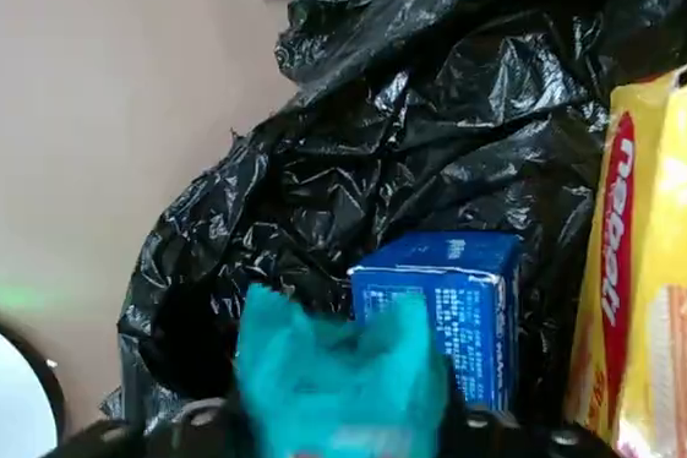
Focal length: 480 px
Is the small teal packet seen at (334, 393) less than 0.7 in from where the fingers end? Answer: No.
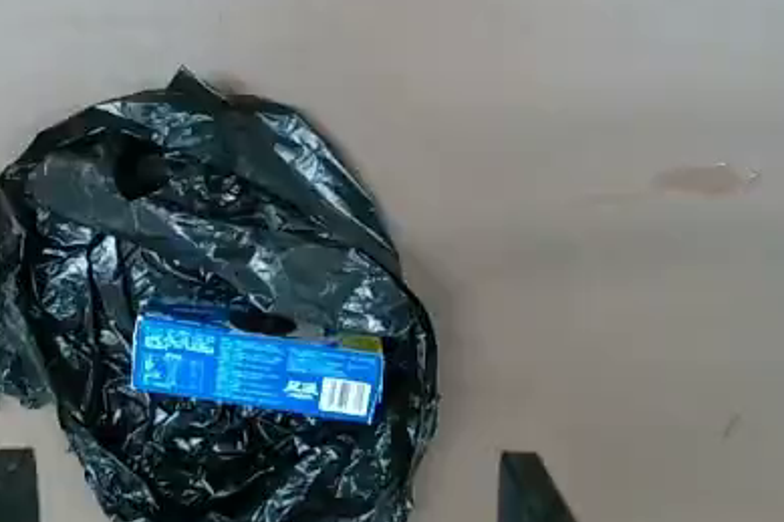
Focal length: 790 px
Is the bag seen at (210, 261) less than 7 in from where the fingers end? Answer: No.
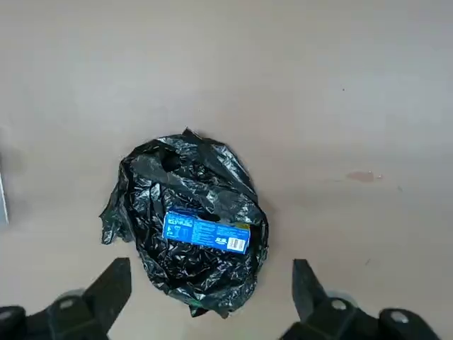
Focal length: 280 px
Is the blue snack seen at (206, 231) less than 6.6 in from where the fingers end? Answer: No.
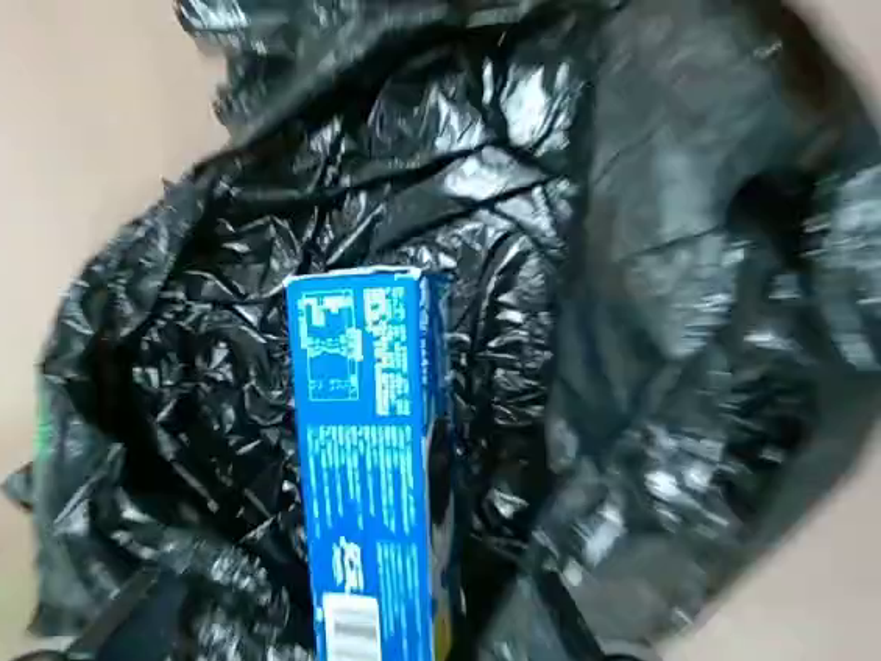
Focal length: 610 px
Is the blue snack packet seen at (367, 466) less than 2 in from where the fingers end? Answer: No.
